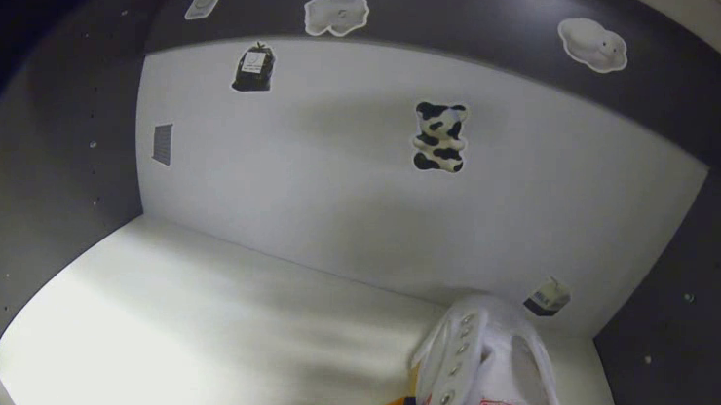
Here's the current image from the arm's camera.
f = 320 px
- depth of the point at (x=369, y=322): 21.1 cm
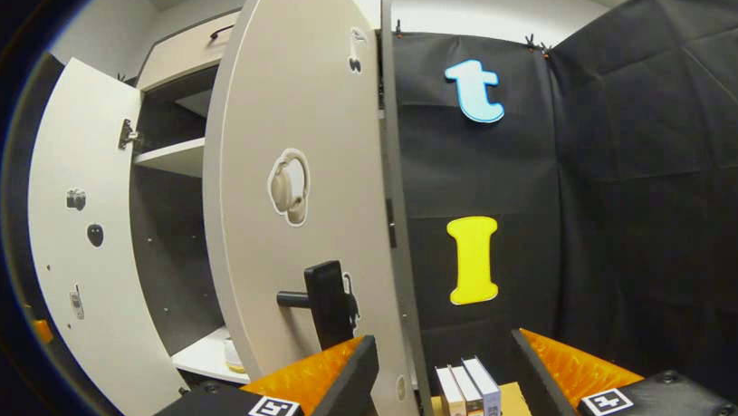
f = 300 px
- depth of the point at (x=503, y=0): 93.0 cm
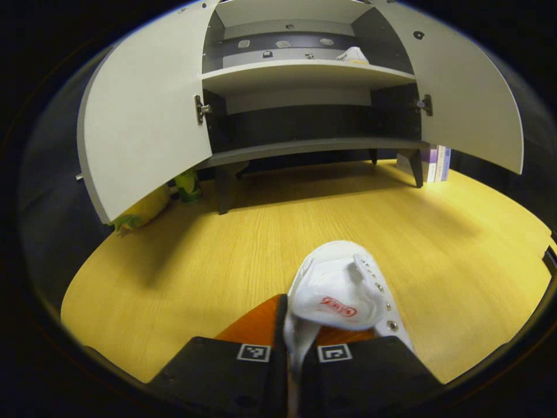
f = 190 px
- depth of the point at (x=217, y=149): 38.9 cm
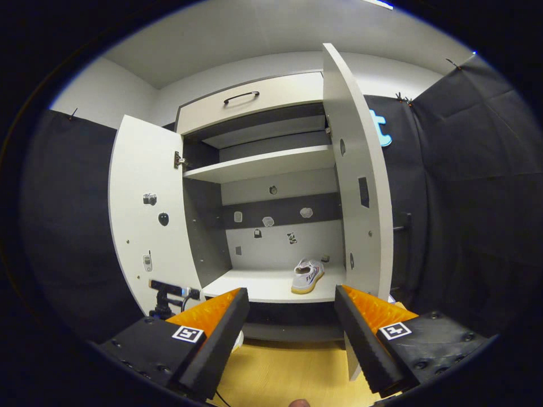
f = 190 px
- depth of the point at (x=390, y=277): 15.4 cm
